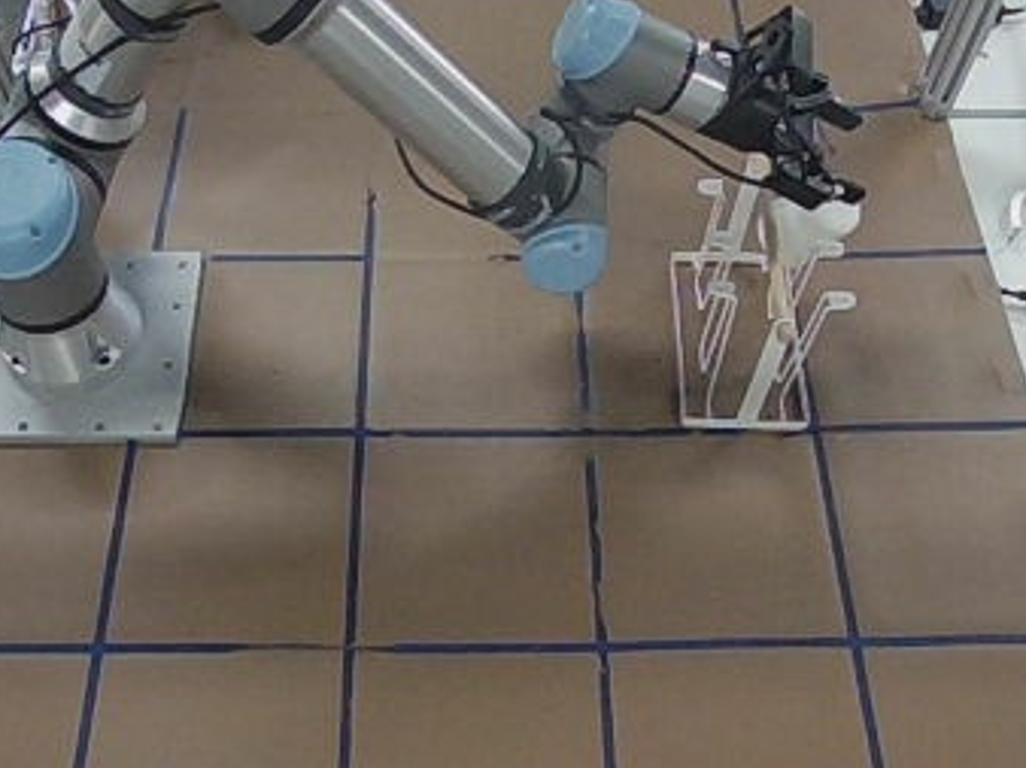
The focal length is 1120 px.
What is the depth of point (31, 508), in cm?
114.3
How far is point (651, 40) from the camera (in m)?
0.974
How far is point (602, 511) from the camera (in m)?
1.132
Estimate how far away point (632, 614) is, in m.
1.078
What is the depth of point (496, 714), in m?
1.029
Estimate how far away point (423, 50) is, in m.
0.862
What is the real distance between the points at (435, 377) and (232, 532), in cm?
27.7
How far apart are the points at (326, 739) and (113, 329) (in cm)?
48.4
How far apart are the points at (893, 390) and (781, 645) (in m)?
0.331
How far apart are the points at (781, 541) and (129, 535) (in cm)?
65.3
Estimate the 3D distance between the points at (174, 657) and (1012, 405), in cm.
89.9
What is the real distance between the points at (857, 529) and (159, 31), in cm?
80.6
